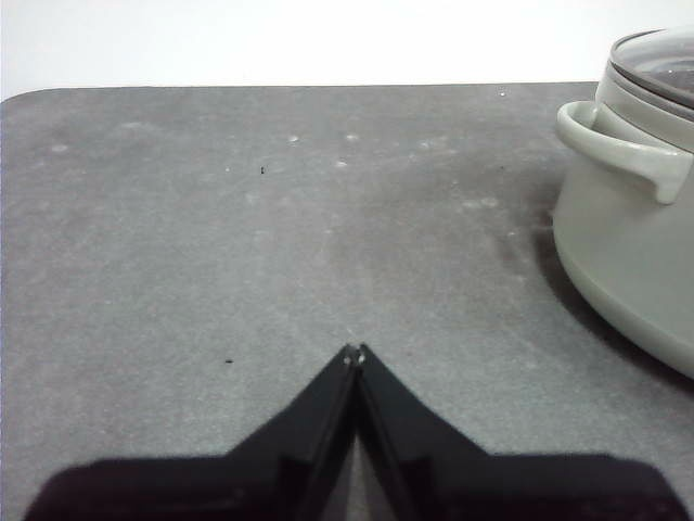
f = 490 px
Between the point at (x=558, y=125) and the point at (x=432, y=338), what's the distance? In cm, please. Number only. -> 13.3
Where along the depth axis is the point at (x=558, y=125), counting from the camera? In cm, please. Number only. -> 24.3
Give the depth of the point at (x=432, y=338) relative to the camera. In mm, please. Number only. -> 289
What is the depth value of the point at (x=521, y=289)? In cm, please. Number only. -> 32.9
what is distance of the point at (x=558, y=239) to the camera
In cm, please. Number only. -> 32.1
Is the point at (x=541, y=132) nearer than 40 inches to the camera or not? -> yes
